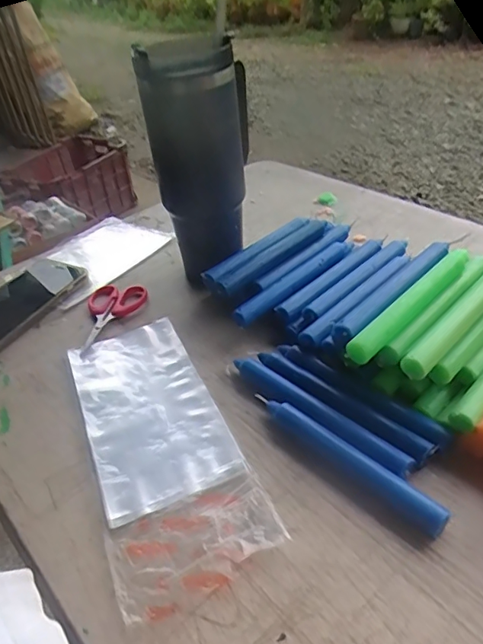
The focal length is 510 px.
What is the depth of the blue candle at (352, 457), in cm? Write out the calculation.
Opposite edges: (257, 394), (443, 529)
True size ~ 16.3 cm
Size in pixels = sqrt((443 - 257)**2 + (529 - 394)**2) = 230 px
Distance from the camera = focal length * true size / size in pixels = 510 * 16.3 / 230 = 36.1 cm
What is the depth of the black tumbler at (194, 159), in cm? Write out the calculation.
Opposite edges: (160, 41), (201, 286)
True size ~ 25.5 cm
Size in pixels = sqrt((201 - 160)**2 + (286 - 41)**2) = 248 px
Distance from the camera = focal length * true size / size in pixels = 510 * 25.5 / 248 = 52.4 cm
